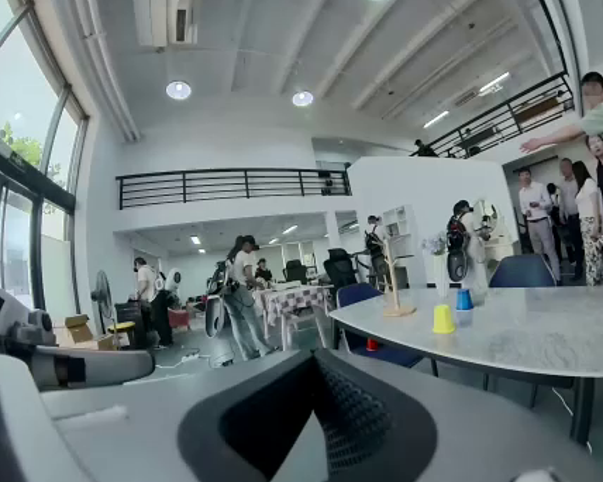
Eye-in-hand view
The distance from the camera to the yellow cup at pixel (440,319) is 0.57 m.
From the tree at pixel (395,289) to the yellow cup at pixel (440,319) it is 0.33 m.
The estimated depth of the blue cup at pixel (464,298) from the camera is 0.68 m.
